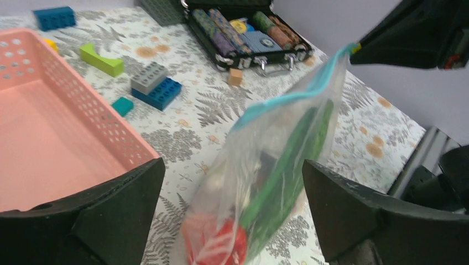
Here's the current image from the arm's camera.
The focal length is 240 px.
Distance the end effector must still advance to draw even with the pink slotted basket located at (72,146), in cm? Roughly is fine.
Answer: approx. 12 cm
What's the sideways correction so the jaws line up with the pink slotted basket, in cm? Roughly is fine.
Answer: left: 22 cm
